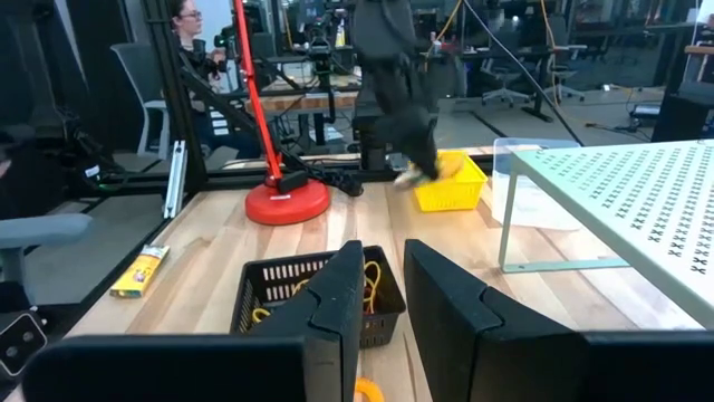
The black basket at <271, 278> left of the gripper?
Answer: Yes.
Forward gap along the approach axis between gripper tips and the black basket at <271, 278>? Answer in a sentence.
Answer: The black basket at <271, 278> lies ahead of the gripper tips, along the gripper axis, by 25.3 centimeters.
